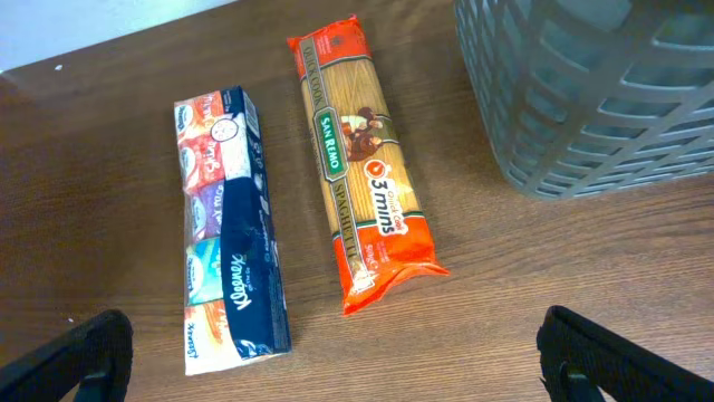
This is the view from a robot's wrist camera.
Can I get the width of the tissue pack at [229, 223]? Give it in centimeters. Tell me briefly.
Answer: Somewhere near 7.6 cm.
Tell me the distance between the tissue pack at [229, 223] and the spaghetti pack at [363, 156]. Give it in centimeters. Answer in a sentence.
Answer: It's about 13.3 cm.
